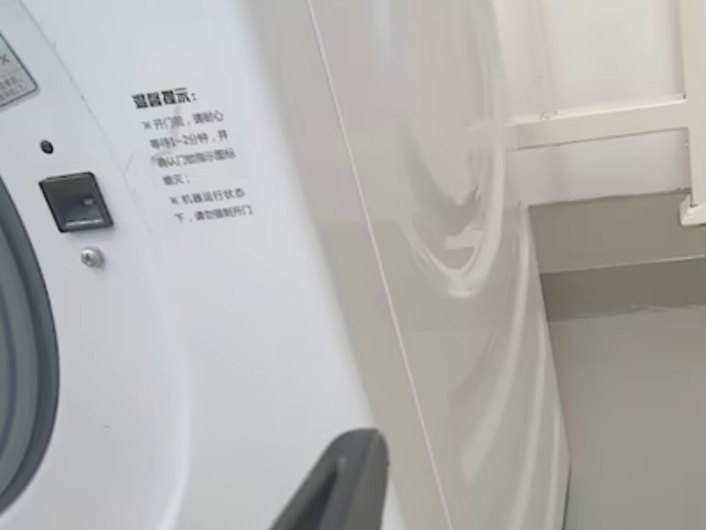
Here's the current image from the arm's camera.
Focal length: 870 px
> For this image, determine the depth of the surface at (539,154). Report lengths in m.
About 1.134 metres
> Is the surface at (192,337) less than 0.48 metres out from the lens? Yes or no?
Yes
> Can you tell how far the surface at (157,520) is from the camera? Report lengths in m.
About 0.401 metres
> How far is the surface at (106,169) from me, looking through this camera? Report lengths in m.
About 0.340 metres
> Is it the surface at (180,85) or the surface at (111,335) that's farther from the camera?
The surface at (111,335)
